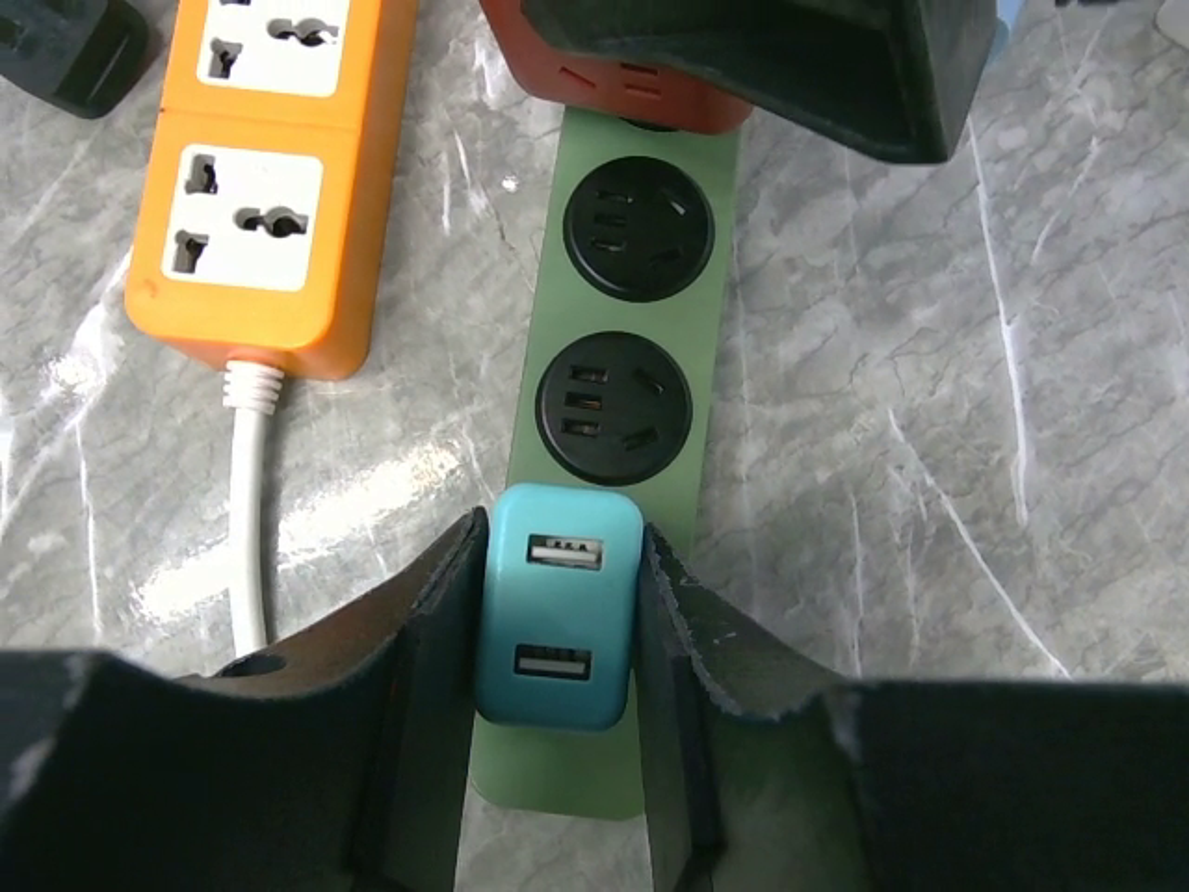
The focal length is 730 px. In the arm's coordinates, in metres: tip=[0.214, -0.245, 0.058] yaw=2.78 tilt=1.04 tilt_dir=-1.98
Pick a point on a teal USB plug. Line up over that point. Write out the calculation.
Teal USB plug: at (563, 552)
Where the gripper would land: (563, 537)
Offset right in the picture ~ 0.000 m
Offset up in the picture ~ -0.003 m
Picture right, in the arm's axes = (cos(yaw), sin(yaw)) = (cos(2.78), sin(2.78)) = (-0.935, 0.354)
Picture up, in the arm's axes = (-sin(yaw), cos(yaw)) = (-0.354, -0.935)
Move = offset right * picture right + offset up * picture up = 0.000 * (-0.935, 0.354) + (-0.003) * (-0.354, -0.935) = (0.001, 0.003) m
Target = tip + move = (0.214, -0.245) + (0.001, 0.003) = (0.215, -0.242) m
Distance to move = sqrt(0.001**2 + 0.003**2) = 0.003 m
Lined up to begin with (within 0.02 m)? 0.003 < 0.02, so yes
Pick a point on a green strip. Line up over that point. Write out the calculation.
Green strip: at (584, 775)
Where the gripper would land: (563, 537)
Offset right in the picture ~ 0.008 m
Offset up in the picture ~ -0.054 m
Picture right, in the arm's axes = (cos(yaw), sin(yaw)) = (cos(2.78), sin(2.78)) = (-0.935, 0.354)
Picture up, in the arm's axes = (-sin(yaw), cos(yaw)) = (-0.354, -0.935)
Move = offset right * picture right + offset up * picture up = 0.008 * (-0.935, 0.354) + (-0.054) * (-0.354, -0.935) = (0.012, 0.053) m
Target = tip + move = (0.214, -0.245) + (0.012, 0.053) = (0.226, -0.192) m
Distance to move = sqrt(0.012**2 + 0.053**2) = 0.054 m
Lined up to begin with (within 0.02 m)? 0.054 >= 0.02, so no
